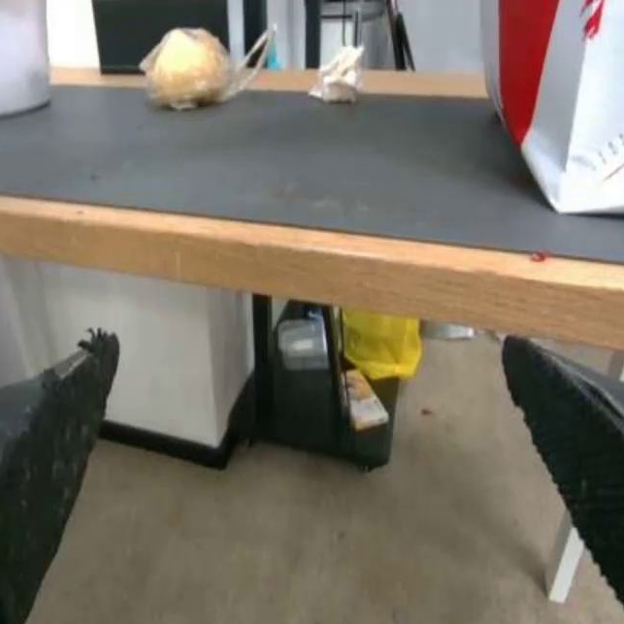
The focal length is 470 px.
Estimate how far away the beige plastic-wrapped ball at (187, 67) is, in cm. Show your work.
Physical size ≈ 9.7 cm
Opposite edges: (145, 78), (230, 57)
Size in the image = sqrt((230 - 145)^2 + (78 - 57)^2) = 88 px
Depth = focal length * physical size / size in the image = 470 * 9.7 / 88 = 51.8 cm
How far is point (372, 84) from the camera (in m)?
0.62
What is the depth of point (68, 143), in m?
0.40
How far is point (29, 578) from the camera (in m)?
0.08
